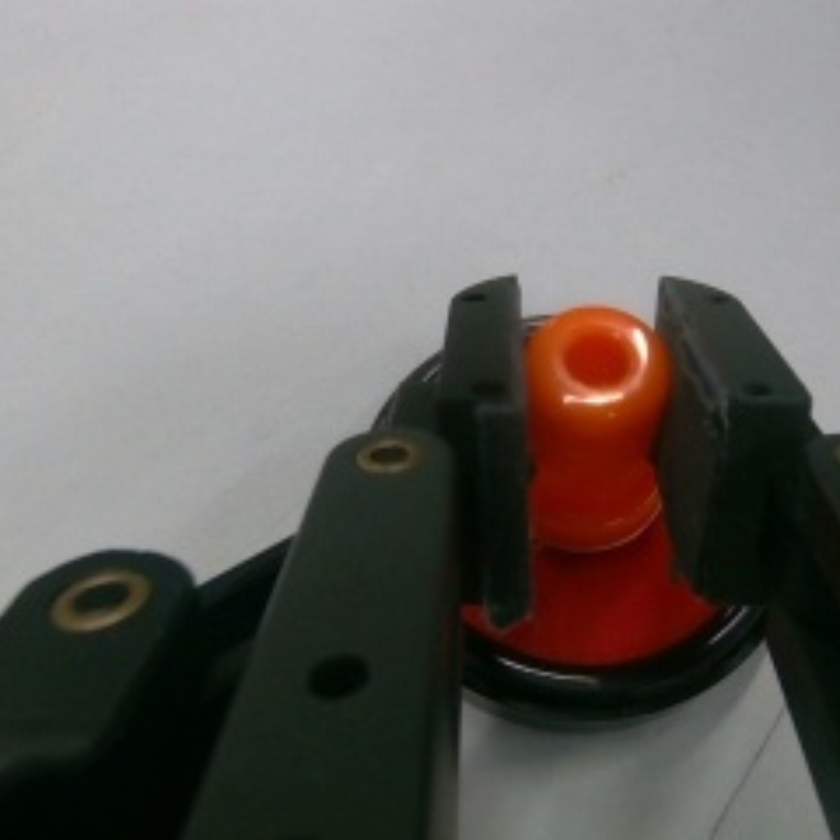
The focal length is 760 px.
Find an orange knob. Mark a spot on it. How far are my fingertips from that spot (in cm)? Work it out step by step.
Where the fingertips would meet: pixel (569, 387), depth ≈ 10.8 cm
Orange knob: pixel (593, 355), depth ≈ 9.8 cm
Forward = object depth - fingertip depth = 9.8 - 10.8 = -1.0 cm
Right of the fingertips ≈ 0.3 cm
Down from the fingertips ≈ -0.4 cm
Straight-line distance = sqrt(forward^2 + right^2 + down^2) = sqrt((-1.0)^2 + 0.3^2 + (-0.4)^2) = 1.1 cm
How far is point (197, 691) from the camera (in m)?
0.06
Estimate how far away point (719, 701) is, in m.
0.11
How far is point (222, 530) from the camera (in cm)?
12.2
